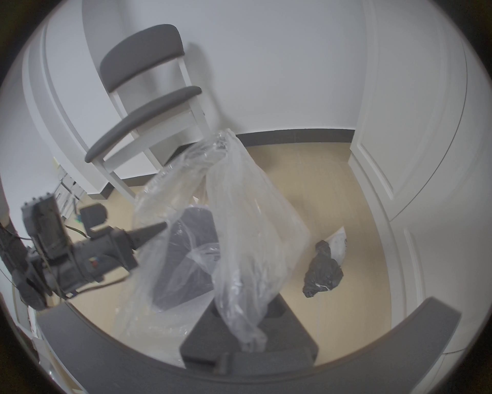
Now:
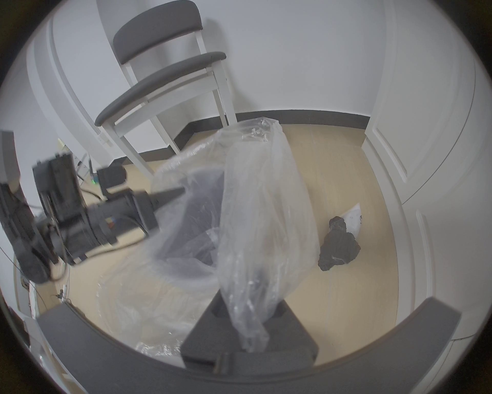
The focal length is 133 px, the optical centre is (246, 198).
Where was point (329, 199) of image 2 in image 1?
[315, 221]
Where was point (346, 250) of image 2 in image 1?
[329, 277]
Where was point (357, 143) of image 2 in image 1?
[343, 159]
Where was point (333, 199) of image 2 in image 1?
[319, 221]
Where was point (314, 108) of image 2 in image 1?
[299, 127]
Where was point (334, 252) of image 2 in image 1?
[317, 279]
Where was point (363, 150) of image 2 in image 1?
[349, 166]
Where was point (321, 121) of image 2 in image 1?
[306, 139]
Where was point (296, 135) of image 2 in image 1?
[282, 156]
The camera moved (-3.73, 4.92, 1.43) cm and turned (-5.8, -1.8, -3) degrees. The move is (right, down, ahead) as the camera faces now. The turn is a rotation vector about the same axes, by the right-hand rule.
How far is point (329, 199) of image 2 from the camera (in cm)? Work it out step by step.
Match in image 1: (315, 221)
Lens distortion: too large to triangulate
Depth ≈ 43.5 cm
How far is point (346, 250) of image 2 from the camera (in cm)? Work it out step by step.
Match in image 1: (329, 277)
Lens distortion: too large to triangulate
Depth ≈ 24.9 cm
